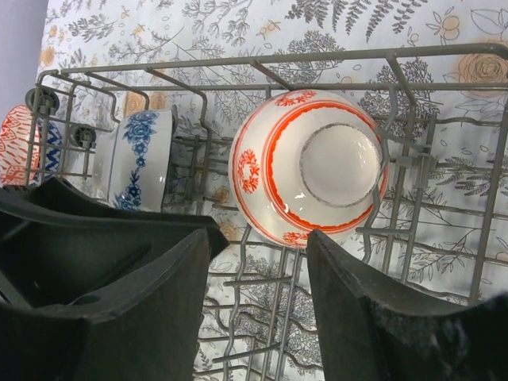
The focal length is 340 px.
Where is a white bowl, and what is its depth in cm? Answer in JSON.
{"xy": [305, 154], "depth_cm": 19.3}
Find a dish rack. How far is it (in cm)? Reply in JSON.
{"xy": [415, 158], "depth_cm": 24.4}
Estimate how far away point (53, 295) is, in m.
0.150
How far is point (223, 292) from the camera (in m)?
0.335
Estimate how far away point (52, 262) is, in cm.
14.9
